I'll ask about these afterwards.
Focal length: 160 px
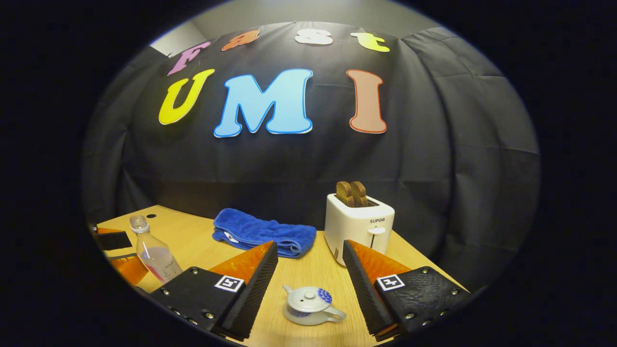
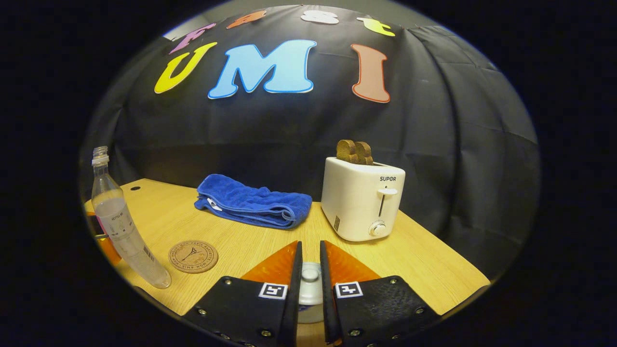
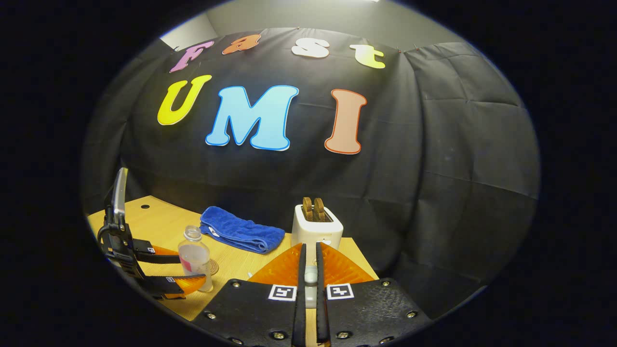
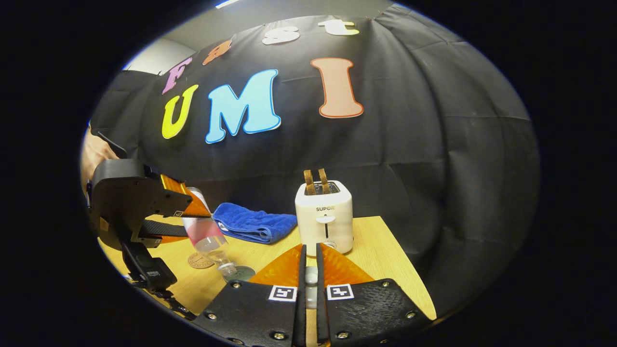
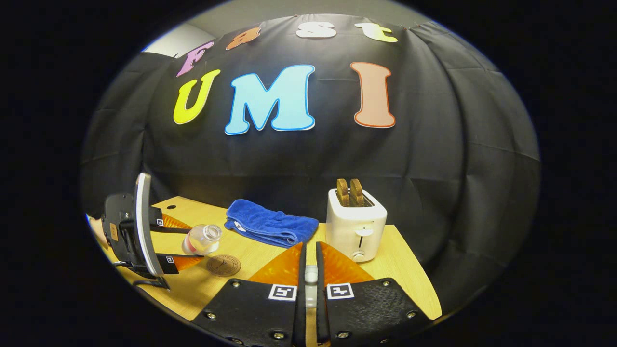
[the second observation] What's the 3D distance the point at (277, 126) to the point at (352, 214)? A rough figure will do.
The estimated distance from the point at (352, 214) to the point at (277, 126) is 345 millimetres.
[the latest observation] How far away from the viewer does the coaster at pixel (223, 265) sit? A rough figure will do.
The camera's distance to the coaster at pixel (223, 265) comes out to 277 millimetres.
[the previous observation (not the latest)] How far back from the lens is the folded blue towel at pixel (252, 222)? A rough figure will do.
The camera's distance to the folded blue towel at pixel (252, 222) comes out to 488 millimetres.
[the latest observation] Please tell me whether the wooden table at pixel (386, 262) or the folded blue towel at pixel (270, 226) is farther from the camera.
Of the wooden table at pixel (386, 262) and the folded blue towel at pixel (270, 226), the more remote from the camera is the folded blue towel.
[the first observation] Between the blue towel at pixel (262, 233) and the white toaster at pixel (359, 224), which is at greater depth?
Out of the blue towel at pixel (262, 233) and the white toaster at pixel (359, 224), the one further from the camera is the blue towel.
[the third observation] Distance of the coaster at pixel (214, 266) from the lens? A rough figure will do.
In camera coordinates, the coaster at pixel (214, 266) has a depth of 295 millimetres.
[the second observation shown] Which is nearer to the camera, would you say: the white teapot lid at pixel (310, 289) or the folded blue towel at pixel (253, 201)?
Between the white teapot lid at pixel (310, 289) and the folded blue towel at pixel (253, 201), the one closer to the camera is the white teapot lid.
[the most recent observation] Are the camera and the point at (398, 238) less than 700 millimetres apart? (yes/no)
Yes.
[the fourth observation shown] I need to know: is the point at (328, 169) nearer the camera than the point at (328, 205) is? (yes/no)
No.
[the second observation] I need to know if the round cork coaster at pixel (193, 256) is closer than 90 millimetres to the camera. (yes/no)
No.
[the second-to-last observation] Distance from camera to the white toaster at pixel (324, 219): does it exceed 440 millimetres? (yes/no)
No.
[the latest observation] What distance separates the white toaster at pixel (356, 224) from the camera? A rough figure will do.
Along the camera's viewing axis, the white toaster at pixel (356, 224) is 290 millimetres out.
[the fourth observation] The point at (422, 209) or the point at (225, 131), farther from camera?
Given the point at (422, 209) and the point at (225, 131), the farther one from the lens is the point at (225, 131).
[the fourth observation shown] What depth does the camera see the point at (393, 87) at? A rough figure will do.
The image puts the point at (393, 87) at a depth of 421 millimetres.
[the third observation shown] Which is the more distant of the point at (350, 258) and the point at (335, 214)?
Comparing the point at (350, 258) with the point at (335, 214), the object at greater depth is the point at (335, 214).
